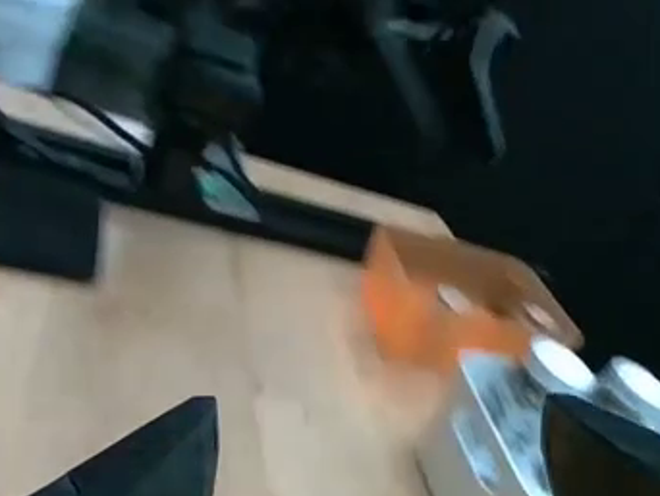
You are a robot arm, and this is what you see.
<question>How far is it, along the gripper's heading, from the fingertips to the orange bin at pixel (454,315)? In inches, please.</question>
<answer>Approximately 15.9 inches</answer>
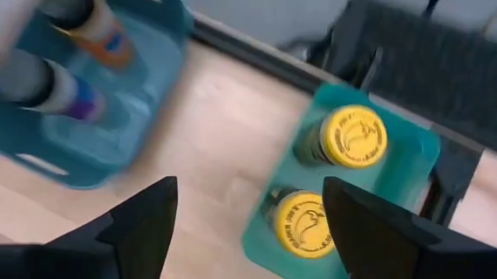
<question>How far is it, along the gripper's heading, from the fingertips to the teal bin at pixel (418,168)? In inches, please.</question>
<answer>Approximately 6.0 inches</answer>
